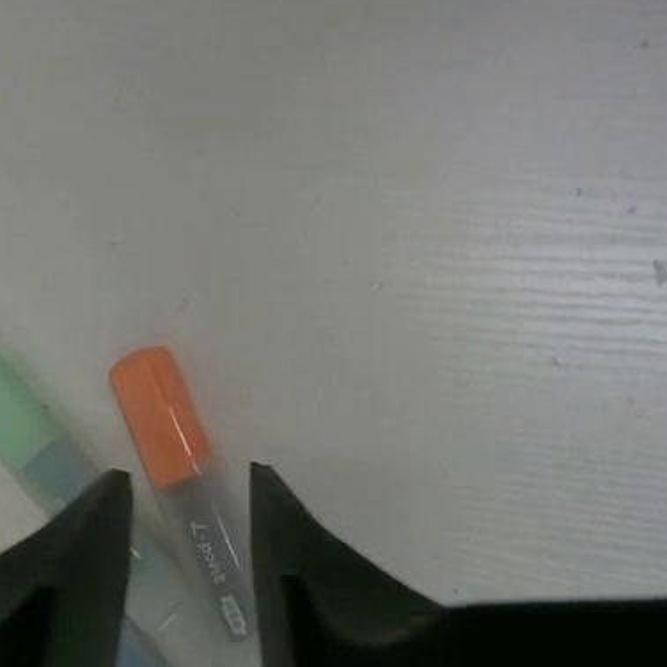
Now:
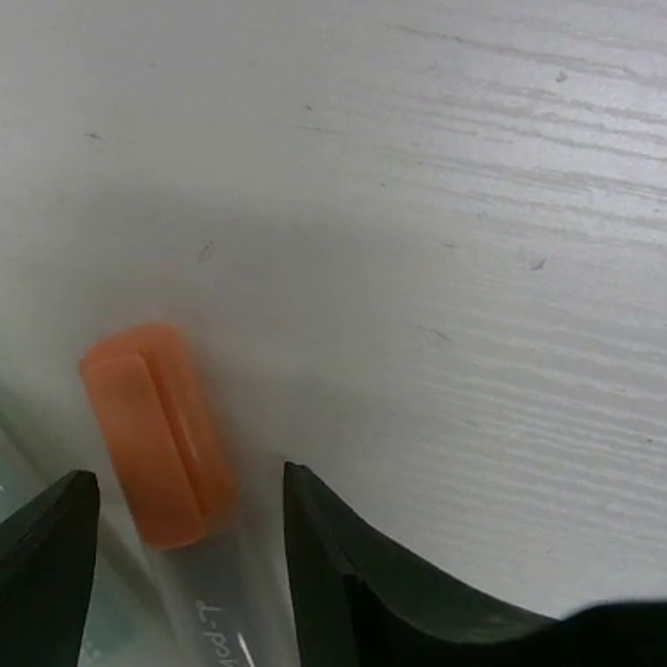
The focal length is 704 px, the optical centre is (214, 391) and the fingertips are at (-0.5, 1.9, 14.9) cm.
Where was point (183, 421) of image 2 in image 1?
[176, 404]
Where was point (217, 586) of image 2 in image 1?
[203, 509]
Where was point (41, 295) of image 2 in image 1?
[84, 342]
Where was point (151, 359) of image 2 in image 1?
[153, 367]
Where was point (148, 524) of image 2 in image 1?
[155, 471]
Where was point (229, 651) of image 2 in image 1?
[214, 556]
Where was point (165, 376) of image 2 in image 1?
[163, 378]
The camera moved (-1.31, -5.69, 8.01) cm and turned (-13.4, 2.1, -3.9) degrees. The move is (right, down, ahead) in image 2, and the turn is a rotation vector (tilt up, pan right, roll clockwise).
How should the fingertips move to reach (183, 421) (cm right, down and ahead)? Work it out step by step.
Same point in image 1: (176, 404)
Lens distortion: small
Without the rotation = (176, 404) rotated by (13.4, -2.1, 3.9) degrees = (154, 233)
Disparity in y = 233 - 421 = -188 px
Pixels from centre = 233 - 391 = -158 px
Depth = (focal length · move down - pixels from centre · move ahead) / disparity = (704 · (-5.69) - (-158) · 8.01) / (-188) = (-4005.76 - (-1265.58)) / (-188) = -2740.18 / (-188) = 14.6 cm
Right of the camera = (x - centre x) · depth / focal length = (183 - 214) · 14.6 / 704 = -0.6 cm
Down from the camera = (y - centre y) · depth / focal length = (421 - 391) · 14.6 / 704 = 0.6 cm
Offset = (right, down, depth) - fingertips = (-0.6, 0.6, 14.6) - (-0.5, 1.9, 14.9) = (-0.1, -1.3, -0.3) cm
Between the fingers? maybe
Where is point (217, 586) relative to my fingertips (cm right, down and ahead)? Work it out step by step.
Same point in image 1: (203, 509)
Lens distortion: small
Without the rotation = (203, 509) rotated by (13.4, -2.1, 3.9) degrees = (175, 341)
Disparity in y = 341 - 586 = -245 px
Pixels from centre = 341 - 391 = -50 px
Depth = (focal length · move down - pixels from centre · move ahead) / disparity = (704 · (-5.69) - (-50) · 8.01) / (-245) = (-4005.76 - (-400.5)) / (-245) = -3605.26 / (-245) = 14.7 cm
Right of the camera = (x - centre x) · depth / focal length = (217 - 214) · 14.7 / 704 = 0.1 cm
Down from the camera = (y - centre y) · depth / focal length = (586 - 391) · 14.7 / 704 = 4.1 cm
Offset = (right, down, depth) - fingertips = (0.1, 4.1, 14.7) - (-0.5, 1.9, 14.9) = (0.6, 2.2, -0.2) cm
Between the fingers? maybe
